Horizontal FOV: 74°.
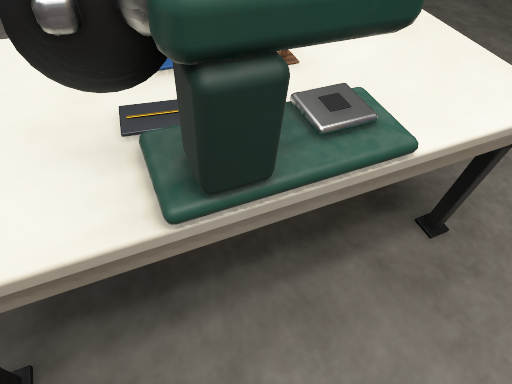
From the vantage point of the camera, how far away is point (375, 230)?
182.4 centimetres

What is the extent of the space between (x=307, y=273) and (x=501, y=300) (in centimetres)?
92.8

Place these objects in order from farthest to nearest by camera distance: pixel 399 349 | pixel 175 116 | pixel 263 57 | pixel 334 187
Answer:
pixel 399 349 > pixel 175 116 > pixel 334 187 > pixel 263 57

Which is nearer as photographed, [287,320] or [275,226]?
[287,320]

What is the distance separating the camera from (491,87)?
4.050ft

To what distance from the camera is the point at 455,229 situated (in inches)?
73.50

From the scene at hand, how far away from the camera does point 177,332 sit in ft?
4.659

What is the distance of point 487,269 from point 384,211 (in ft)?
1.847

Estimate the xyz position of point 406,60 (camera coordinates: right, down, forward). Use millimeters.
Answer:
(581, -508, 1315)

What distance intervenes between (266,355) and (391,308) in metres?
0.614

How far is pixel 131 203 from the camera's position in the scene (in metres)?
0.793

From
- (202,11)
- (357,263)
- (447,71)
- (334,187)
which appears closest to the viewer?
(202,11)

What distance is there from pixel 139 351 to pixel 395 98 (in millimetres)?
1353

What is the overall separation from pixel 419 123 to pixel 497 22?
3.739 m

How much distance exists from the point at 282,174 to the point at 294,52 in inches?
26.95

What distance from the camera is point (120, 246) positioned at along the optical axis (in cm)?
72.7

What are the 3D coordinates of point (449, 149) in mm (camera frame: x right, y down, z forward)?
(586, -129, 1031)

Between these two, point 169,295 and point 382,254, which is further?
point 382,254

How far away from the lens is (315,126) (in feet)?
2.976

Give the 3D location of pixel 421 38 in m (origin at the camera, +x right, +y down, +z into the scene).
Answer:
(0.702, -0.651, 1.444)

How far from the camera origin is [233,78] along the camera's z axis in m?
0.548

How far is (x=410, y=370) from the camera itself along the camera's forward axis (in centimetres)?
139.2

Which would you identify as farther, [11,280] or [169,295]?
[169,295]
